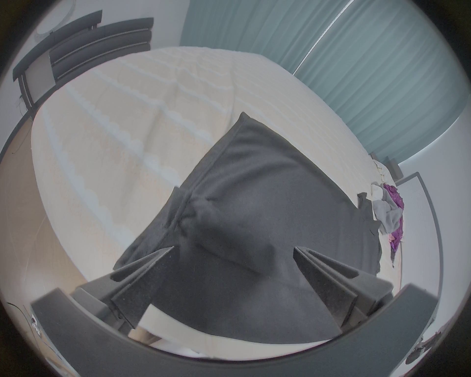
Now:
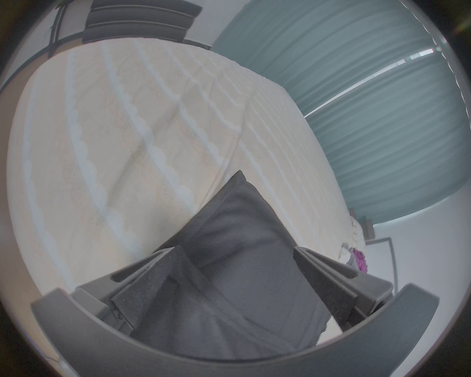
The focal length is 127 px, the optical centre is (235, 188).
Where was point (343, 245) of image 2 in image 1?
[372, 183]
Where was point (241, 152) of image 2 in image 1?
[240, 103]
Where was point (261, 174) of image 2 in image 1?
[264, 116]
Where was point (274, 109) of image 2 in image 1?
[258, 72]
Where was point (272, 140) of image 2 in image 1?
[265, 93]
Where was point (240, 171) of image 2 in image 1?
[243, 112]
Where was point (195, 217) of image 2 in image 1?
[217, 145]
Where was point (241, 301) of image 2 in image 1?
[282, 217]
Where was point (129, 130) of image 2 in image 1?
[146, 106]
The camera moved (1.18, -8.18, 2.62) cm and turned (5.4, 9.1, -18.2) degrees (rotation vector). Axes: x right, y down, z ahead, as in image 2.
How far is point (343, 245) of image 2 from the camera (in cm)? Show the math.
Same point in image 1: (372, 183)
Lens distortion: too large to triangulate
Depth by eye ≈ 52.6 cm
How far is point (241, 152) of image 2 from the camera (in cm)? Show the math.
Same point in image 1: (240, 103)
Lens distortion: too large to triangulate
Depth by eye ≈ 22.5 cm
